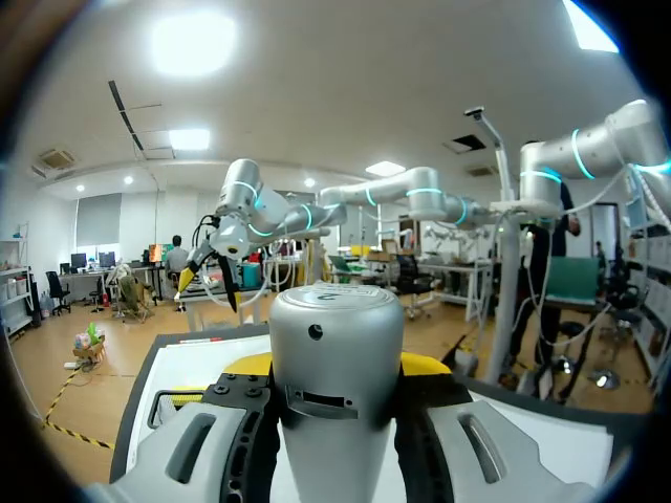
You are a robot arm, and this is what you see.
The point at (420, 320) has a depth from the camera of 2.86 m.
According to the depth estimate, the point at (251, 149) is 3.08 m from the camera.
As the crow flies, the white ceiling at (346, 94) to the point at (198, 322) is 3.02 m.
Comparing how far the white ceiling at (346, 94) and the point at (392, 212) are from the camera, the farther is the point at (392, 212).
